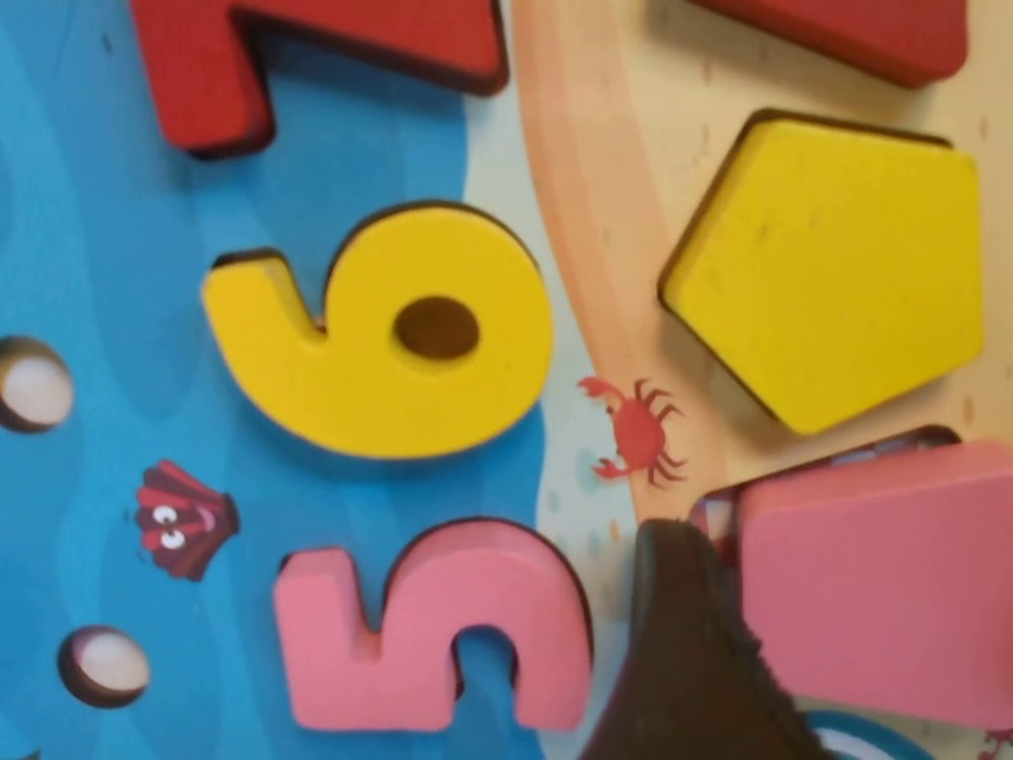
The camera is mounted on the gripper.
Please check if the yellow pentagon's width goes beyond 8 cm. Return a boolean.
false
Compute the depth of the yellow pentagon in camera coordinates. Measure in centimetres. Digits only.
10.7
